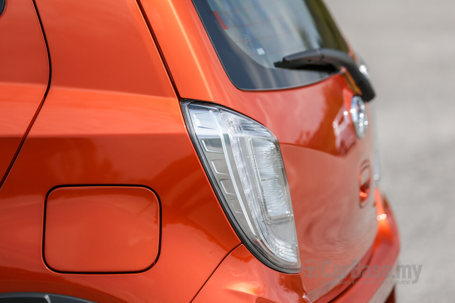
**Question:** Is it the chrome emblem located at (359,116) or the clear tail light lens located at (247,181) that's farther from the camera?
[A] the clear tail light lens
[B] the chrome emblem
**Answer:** B

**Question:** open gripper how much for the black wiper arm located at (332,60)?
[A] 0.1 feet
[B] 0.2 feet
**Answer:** A

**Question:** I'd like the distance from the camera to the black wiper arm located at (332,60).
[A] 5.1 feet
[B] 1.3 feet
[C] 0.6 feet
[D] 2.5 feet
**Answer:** A

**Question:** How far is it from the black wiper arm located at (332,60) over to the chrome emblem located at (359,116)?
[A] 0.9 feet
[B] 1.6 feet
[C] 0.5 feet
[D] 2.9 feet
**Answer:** C

